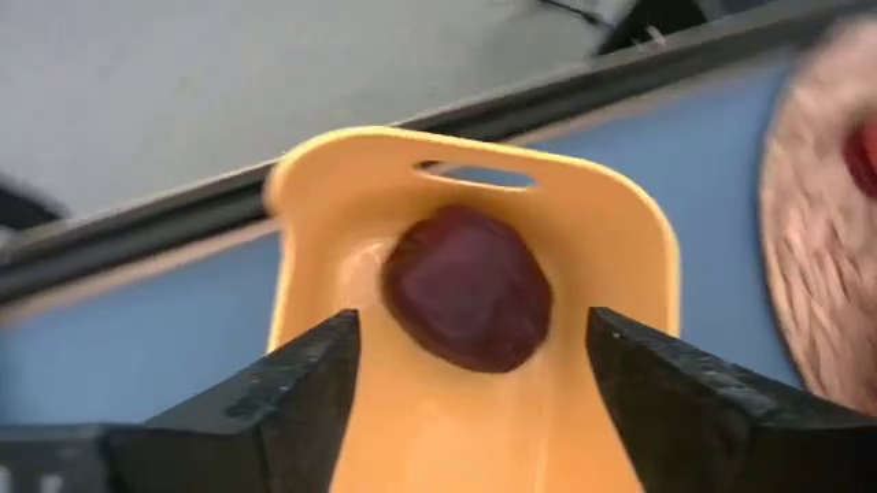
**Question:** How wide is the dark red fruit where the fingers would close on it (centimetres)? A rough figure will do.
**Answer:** 6 cm

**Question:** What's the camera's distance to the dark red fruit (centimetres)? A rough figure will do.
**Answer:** 17 cm

